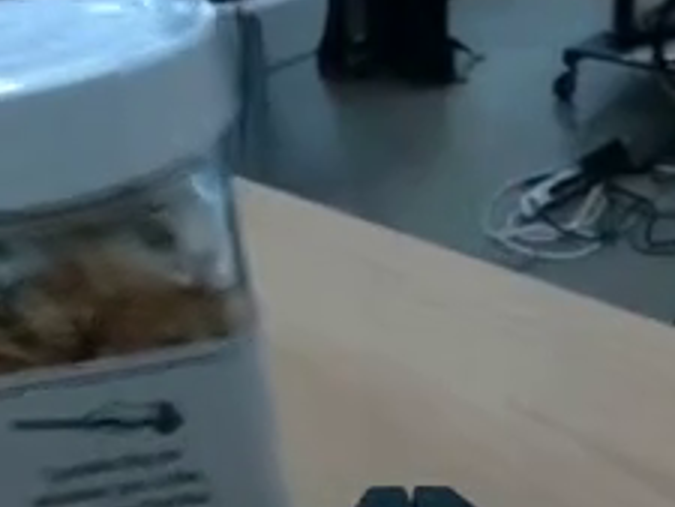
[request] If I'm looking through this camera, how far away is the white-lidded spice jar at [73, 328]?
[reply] 11.1 centimeters
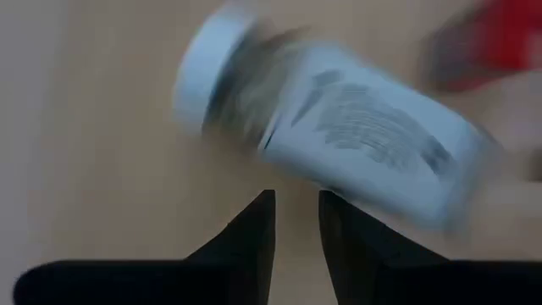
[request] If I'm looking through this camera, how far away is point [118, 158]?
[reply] 24.5 centimeters
